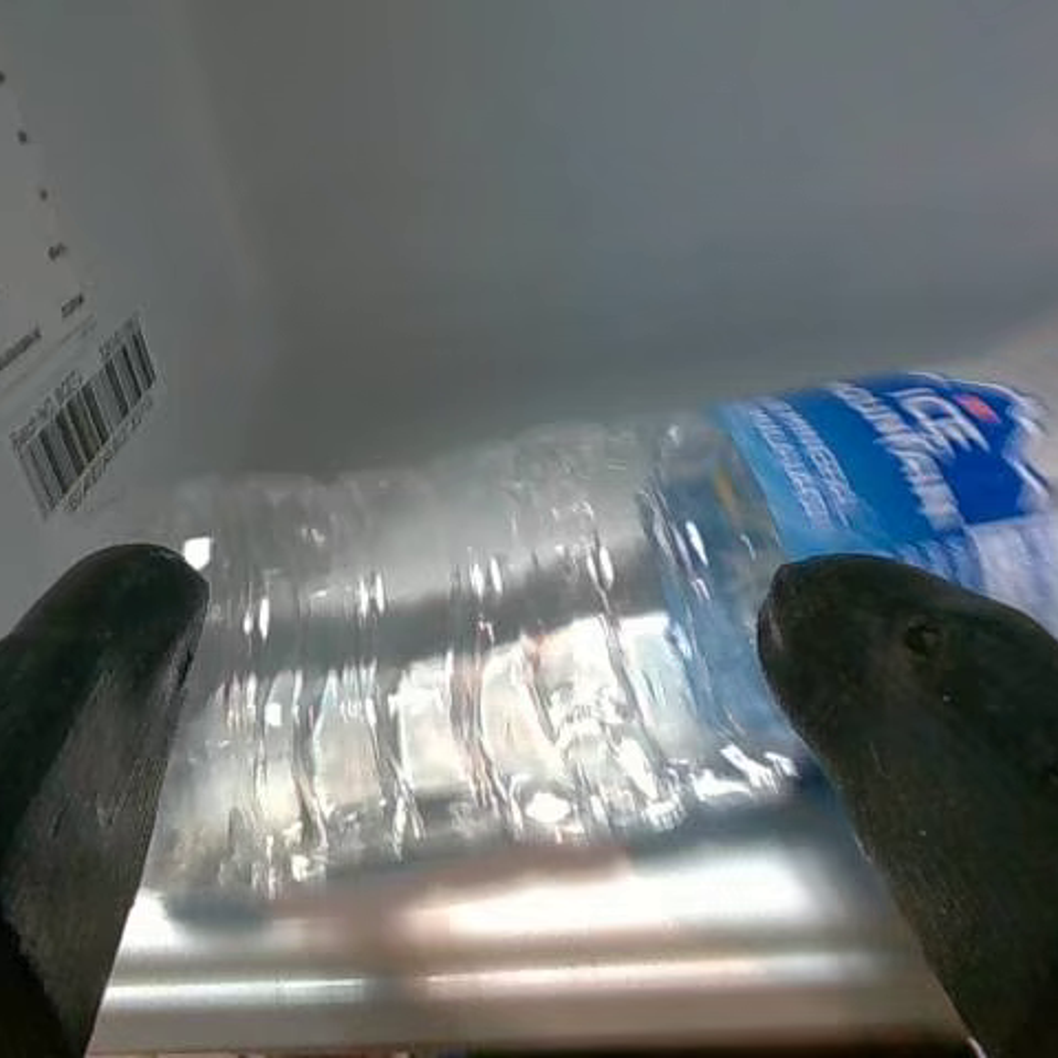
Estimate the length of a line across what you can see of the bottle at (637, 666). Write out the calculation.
Physical size ≈ 6.7 cm
Endpoints: (597, 425), (665, 827)
Size in pixels = √((665 − 597)² + (827 − 425)²) = 408 px
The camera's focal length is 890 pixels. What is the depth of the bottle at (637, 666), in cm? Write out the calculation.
Distance from the camera = focal length × physical size ÷ size in pixels = 890 × 6.7 ÷ 408 = 14.6 cm
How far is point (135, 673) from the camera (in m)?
0.078
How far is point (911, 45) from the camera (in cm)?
23.0
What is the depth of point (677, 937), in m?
0.131
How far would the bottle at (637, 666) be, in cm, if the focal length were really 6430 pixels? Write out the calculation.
Distance from the camera = focal length × physical size ÷ size in pixels = 6430 × 6.7 ÷ 408 = 105.6 cm
